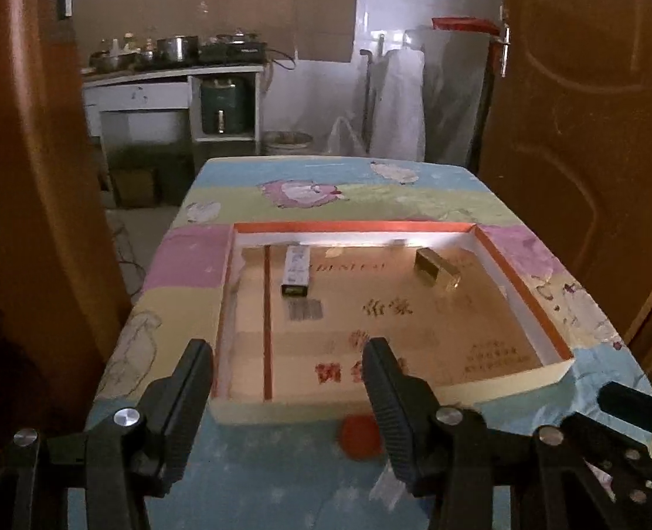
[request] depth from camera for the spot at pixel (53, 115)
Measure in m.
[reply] 0.17
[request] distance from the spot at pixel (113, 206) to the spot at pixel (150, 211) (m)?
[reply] 0.26
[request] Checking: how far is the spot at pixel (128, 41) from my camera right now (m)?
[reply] 1.62
